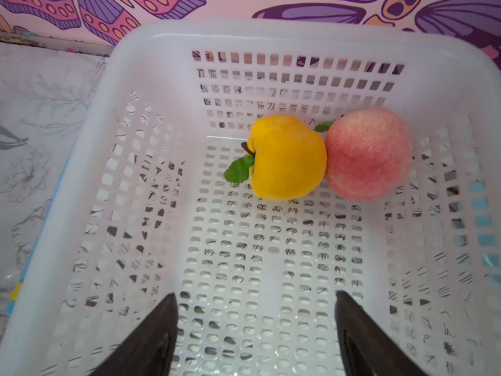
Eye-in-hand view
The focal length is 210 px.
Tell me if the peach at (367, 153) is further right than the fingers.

yes

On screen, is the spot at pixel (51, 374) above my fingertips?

no

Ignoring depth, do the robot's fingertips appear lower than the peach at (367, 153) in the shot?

yes

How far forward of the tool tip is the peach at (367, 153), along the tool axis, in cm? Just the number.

8.8

